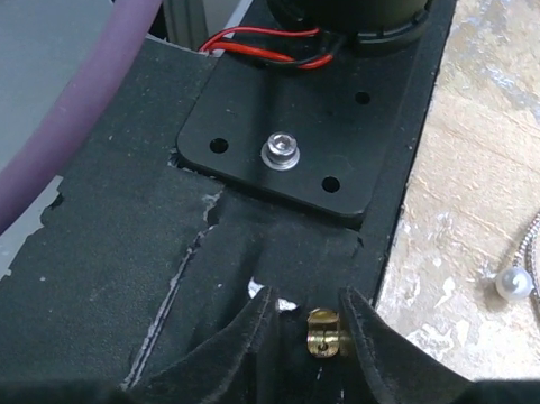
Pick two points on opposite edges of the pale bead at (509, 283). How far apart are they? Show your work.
Real size ≈ 1.2 cm
Edge pixels: (495, 283), (533, 283)
Size in the image = 533 - 495 = 38 px
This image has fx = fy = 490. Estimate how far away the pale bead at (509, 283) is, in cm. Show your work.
Distance from the camera = focal length · real size / size in the image = 490 · 1.2 / 38 = 15.5 cm
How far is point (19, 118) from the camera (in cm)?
16.6
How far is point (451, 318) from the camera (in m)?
0.163
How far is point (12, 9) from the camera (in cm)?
18.4
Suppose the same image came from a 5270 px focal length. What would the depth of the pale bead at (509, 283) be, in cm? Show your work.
Distance from the camera = focal length · real size / size in the image = 5270 · 1.2 / 38 = 166.4 cm
